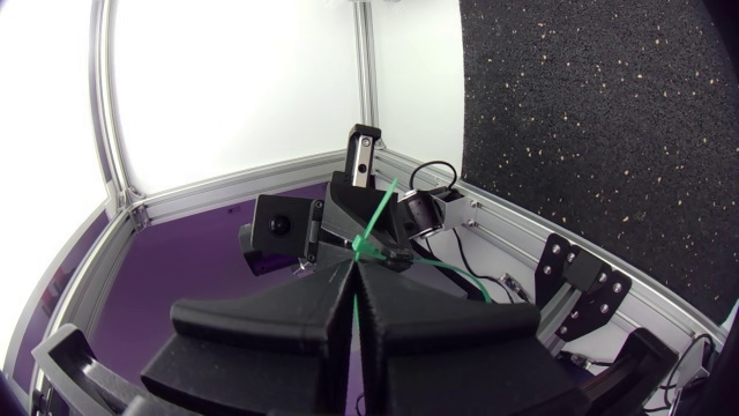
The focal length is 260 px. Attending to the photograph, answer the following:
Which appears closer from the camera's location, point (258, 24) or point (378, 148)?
point (258, 24)

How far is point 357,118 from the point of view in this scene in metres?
0.775

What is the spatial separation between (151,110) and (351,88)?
1.890 ft

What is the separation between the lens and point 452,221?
0.458 meters

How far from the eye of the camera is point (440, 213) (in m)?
0.456

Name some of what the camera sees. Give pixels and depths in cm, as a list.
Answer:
- strap [365, 245]: 10.6 cm

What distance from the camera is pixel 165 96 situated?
51.0 centimetres

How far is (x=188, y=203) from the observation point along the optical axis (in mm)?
593

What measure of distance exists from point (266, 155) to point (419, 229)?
1.551 ft

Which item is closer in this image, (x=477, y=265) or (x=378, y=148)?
(x=477, y=265)

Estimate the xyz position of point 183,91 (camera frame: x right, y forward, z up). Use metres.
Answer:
(-0.454, 0.529, 0.266)

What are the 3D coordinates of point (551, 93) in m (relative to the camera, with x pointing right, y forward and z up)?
(0.270, 0.275, 0.143)

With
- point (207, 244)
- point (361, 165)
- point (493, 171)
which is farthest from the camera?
point (207, 244)

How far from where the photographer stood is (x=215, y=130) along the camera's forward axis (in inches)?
23.88

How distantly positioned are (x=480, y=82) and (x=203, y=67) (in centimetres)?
64.2

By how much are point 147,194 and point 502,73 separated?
86.7 centimetres

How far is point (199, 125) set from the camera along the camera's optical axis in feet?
1.907

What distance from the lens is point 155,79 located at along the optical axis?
47.8cm
